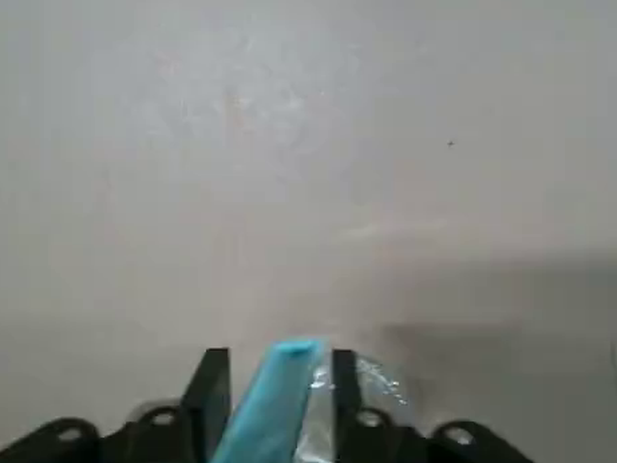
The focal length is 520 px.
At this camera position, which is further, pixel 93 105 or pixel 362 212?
pixel 93 105

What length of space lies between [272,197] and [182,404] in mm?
150

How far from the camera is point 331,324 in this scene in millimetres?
259

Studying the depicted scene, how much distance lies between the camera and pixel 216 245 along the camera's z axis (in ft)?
0.87

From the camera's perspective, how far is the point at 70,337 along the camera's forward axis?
0.941ft

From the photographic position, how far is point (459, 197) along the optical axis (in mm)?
241

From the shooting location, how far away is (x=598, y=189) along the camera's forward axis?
0.754ft

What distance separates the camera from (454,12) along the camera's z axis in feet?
0.77

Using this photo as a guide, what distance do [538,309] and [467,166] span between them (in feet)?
0.24

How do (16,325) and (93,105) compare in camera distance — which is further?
(16,325)

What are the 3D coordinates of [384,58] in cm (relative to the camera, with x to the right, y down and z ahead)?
(3.6, -8.2, 24.1)

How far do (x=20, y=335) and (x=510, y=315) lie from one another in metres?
0.26

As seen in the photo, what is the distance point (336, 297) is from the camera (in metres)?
0.26

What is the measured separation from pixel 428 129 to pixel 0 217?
0.774 ft

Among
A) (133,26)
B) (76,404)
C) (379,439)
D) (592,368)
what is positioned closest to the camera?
(379,439)

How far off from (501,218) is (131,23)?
0.682 feet

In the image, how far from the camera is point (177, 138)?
26.4 cm

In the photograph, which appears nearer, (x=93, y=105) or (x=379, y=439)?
(x=379, y=439)

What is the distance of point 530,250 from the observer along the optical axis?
0.24 meters

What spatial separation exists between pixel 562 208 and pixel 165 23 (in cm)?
21.2

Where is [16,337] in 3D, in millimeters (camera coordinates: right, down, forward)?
(-164, 60, 293)

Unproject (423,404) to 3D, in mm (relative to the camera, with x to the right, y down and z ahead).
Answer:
(56, 84, 254)

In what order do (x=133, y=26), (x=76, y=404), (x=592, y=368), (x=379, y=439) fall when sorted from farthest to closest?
(x=76, y=404)
(x=133, y=26)
(x=592, y=368)
(x=379, y=439)
